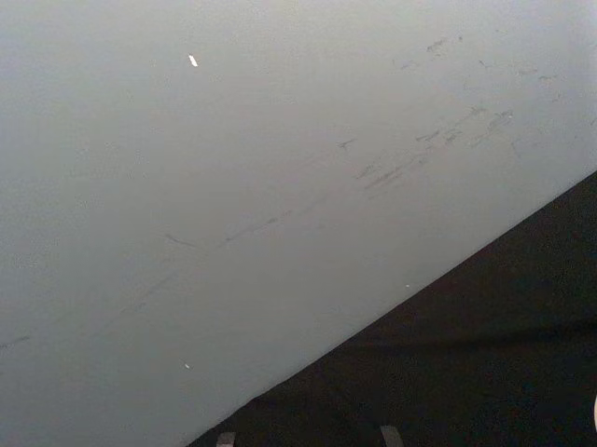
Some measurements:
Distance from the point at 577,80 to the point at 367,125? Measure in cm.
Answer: ~33.7 cm
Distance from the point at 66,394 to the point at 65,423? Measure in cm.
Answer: ~3.2 cm
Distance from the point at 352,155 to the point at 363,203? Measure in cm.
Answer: ~5.8 cm
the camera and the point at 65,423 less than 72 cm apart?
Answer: Yes.
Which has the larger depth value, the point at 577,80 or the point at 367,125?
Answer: My answer is the point at 577,80.
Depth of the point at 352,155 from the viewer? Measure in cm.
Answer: About 41.3 cm.
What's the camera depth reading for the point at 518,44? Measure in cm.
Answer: 46.0 cm from the camera.
